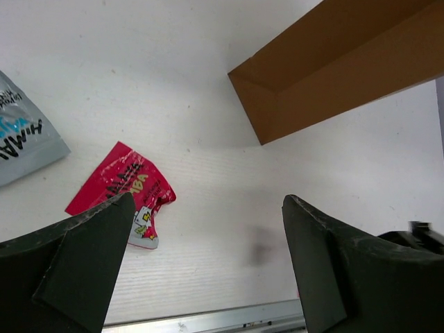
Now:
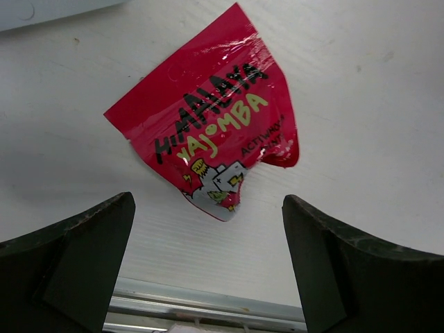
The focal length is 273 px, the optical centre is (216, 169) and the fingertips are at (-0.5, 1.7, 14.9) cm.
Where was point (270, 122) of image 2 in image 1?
[152, 183]
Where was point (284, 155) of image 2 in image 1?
[166, 197]
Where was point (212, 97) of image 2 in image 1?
[121, 183]
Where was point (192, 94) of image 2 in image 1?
[110, 185]
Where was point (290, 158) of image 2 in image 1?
[171, 199]
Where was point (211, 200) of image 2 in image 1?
[138, 235]
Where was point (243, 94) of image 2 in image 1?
[135, 176]
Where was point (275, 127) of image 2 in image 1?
[155, 184]
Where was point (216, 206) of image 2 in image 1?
[143, 238]
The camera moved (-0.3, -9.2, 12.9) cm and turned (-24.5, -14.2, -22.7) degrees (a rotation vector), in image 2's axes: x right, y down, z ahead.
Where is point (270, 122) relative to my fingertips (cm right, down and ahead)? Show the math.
Match in image 1: (152, 183)
Lens distortion: small
Corrected for the turn = (152, 183) rotated by (24.5, 14.2, 22.7) degrees = (241, 50)
Disparity in y = 50 - 122 = -72 px
Pixels from centre = 50 - 169 = -119 px
Depth = (focal length · move down - pixels from centre · move ahead) / disparity = (273 · (-9.2) - (-119) · 12.9) / (-72) = (-2511.6 - (-1535.1)) / (-72) = -976.5 / (-72) = 13.6 cm
Right of the camera = (x - centre x) · depth / focal length = (270 - 216) · 13.6 / 273 = 2.7 cm
Down from the camera = (y - centre y) · depth / focal length = (122 - 169) · 13.6 / 273 = -2.3 cm
From the fingertips = (right, down, depth) - fingertips = (2.7, -2.3, 13.6) - (-0.5, 1.7, 14.9) = (3.2, -4.0, -1.3) cm
Between the fingers? no
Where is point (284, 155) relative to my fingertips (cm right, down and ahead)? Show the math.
Match in image 1: (166, 197)
Lens distortion: small
Corrected for the turn = (166, 197) rotated by (24.5, 14.2, 22.7) degrees = (249, 71)
Disparity in y = 71 - 155 = -84 px
Pixels from centre = 71 - 169 = -98 px
Depth = (focal length · move down - pixels from centre · move ahead) / disparity = (273 · (-9.2) - (-98) · 12.9) / (-84) = (-2511.6 - (-1264.2)) / (-84) = -1247.4 / (-84) = 14.9 cm
Right of the camera = (x - centre x) · depth / focal length = (284 - 216) · 14.9 / 273 = 3.7 cm
Down from the camera = (y - centre y) · depth / focal length = (155 - 169) · 14.9 / 273 = -0.8 cm
From the fingertips = (right, down, depth) - fingertips = (3.7, -0.8, 14.9) - (-0.5, 1.7, 14.9) = (4.2, -2.5, 0.0) cm
Between the fingers? no
